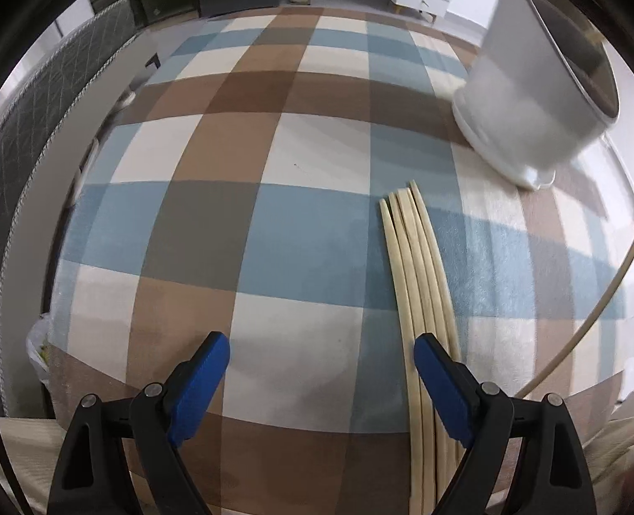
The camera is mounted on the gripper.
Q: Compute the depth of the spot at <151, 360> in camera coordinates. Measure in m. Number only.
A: 0.109
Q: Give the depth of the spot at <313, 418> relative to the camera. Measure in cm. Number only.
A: 10.5
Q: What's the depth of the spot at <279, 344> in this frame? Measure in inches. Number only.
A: 4.6
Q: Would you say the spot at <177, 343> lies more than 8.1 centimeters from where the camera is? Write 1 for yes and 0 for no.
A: 1
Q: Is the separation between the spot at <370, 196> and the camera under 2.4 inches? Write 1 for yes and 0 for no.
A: 0
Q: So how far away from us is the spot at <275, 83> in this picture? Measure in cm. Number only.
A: 17.4
